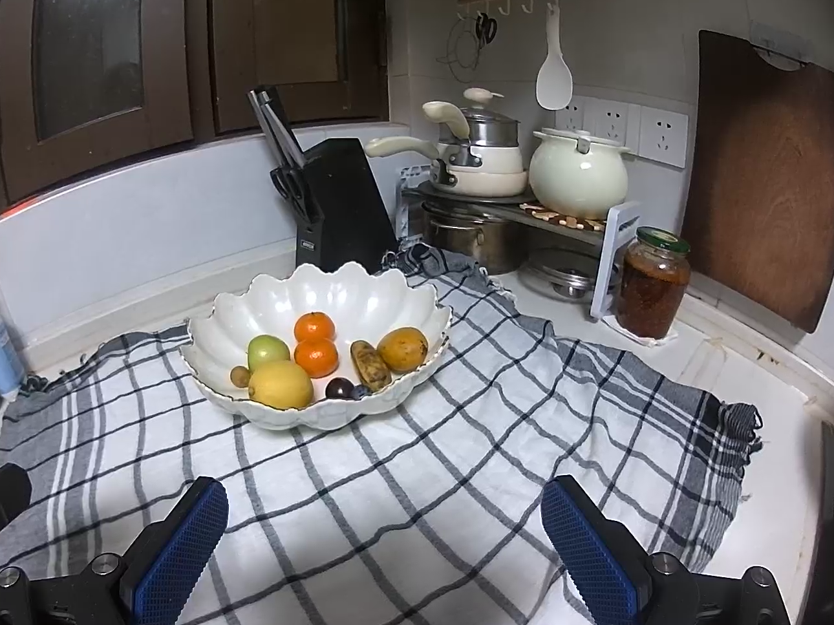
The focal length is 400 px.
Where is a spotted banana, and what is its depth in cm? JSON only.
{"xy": [369, 364], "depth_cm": 39.4}
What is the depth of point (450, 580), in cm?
24.1
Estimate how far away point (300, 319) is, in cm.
45.8
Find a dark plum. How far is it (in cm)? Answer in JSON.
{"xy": [340, 387], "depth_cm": 37.6}
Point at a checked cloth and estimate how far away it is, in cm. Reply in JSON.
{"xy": [379, 502], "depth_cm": 30.0}
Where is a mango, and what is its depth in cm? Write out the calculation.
Position in the image: (403, 348)
Edges: (384, 363), (424, 336)
Size in pixels = √((424 − 384)² + (363 − 336)²) = 48 px
Physical size ≈ 4.8 cm
Depth = focal length × physical size / size in pixels = 400 × 4.8 / 48 = 40.0 cm
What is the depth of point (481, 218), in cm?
60.4
